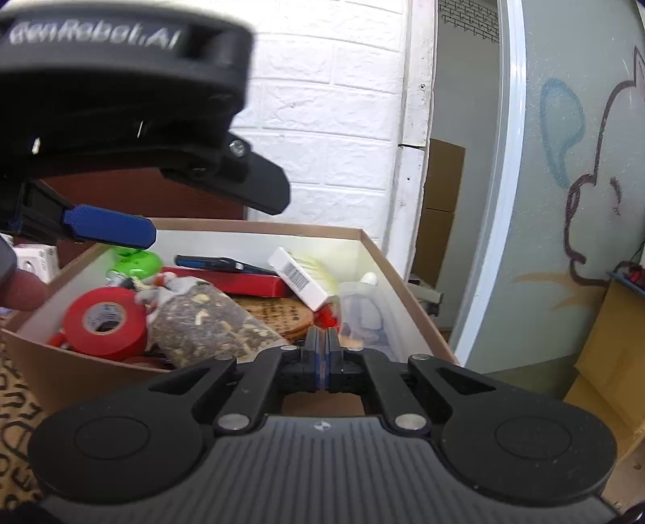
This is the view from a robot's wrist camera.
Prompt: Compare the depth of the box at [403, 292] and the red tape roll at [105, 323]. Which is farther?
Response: the box

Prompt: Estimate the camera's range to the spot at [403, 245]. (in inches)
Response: approximately 18 inches

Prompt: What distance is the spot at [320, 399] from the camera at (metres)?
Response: approximately 0.14 metres

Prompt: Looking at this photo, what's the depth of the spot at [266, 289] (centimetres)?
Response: approximately 26 centimetres

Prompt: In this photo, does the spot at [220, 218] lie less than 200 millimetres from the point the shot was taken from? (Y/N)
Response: N

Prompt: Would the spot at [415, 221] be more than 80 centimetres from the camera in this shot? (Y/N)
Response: N

